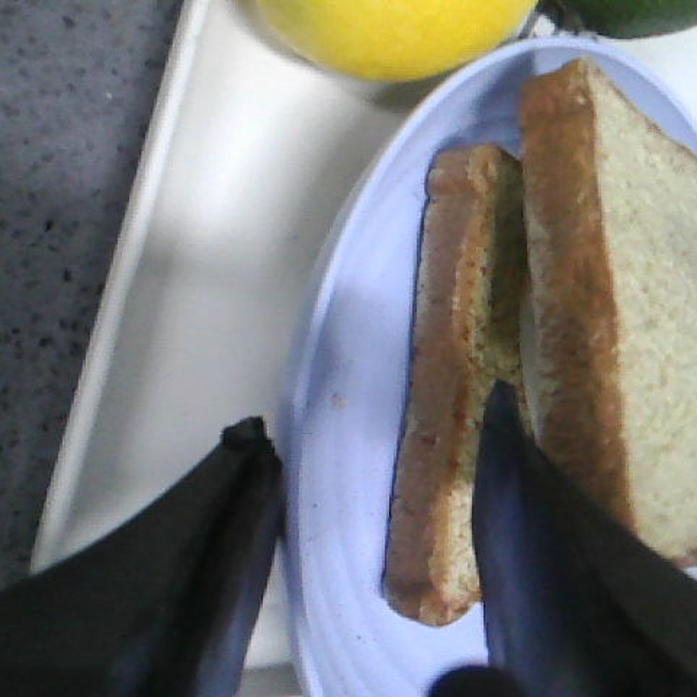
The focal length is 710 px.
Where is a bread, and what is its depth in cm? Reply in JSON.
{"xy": [673, 405], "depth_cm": 15.5}
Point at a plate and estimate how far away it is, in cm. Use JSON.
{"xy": [356, 646], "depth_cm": 17.0}
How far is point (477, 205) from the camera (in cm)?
17.5
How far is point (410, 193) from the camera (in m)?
0.184
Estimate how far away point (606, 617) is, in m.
0.074
